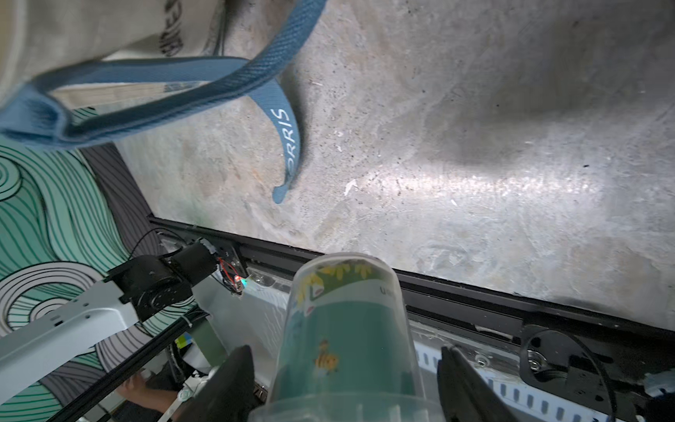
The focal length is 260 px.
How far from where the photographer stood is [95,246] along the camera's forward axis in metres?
0.64

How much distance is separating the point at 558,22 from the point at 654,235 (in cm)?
11.8

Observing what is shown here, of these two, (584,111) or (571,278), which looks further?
(571,278)

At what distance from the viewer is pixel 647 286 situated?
0.477 ft

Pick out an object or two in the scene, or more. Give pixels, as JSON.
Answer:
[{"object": "clear teal-labelled jar", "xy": [345, 308]}]

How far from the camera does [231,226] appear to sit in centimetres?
42.4

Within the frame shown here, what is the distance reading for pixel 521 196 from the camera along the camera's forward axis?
0.17m

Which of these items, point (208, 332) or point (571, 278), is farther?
point (208, 332)

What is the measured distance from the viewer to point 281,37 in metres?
0.14

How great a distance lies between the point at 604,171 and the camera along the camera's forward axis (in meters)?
0.14

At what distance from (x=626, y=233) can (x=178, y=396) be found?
114.9 cm

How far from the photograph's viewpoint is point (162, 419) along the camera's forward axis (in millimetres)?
892

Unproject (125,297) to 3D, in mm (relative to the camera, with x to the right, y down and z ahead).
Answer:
(-301, 116, 388)

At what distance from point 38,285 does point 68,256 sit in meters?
0.07

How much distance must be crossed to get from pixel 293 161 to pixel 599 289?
9.97 inches

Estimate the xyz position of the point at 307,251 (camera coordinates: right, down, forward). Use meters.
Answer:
(-0.036, 0.047, 0.332)

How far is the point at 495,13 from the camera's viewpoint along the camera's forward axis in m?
0.14

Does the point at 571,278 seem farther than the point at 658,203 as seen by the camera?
Yes
